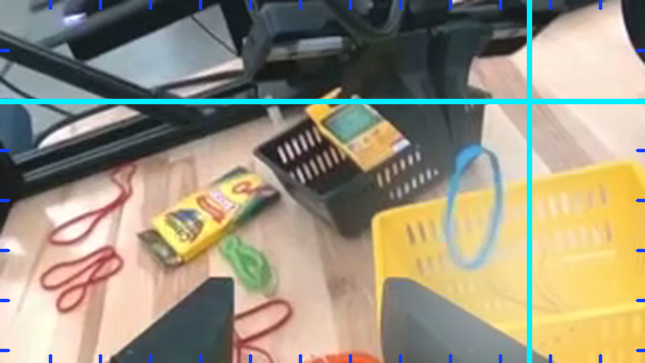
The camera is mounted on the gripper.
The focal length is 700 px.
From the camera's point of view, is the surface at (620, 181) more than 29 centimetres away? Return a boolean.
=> True
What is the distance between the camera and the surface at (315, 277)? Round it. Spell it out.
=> Fifty centimetres
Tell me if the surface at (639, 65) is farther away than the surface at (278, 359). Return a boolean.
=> True
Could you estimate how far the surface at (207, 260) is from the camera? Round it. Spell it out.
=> Fifty-five centimetres
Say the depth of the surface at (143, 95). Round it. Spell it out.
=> Seventy-one centimetres
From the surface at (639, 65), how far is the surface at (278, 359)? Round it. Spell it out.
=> Thirty-nine centimetres
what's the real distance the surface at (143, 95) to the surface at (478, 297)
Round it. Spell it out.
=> Forty-two centimetres
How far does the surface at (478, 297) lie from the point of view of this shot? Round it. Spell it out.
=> Forty-four centimetres
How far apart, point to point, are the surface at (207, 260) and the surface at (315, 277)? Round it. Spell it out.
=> Ten centimetres
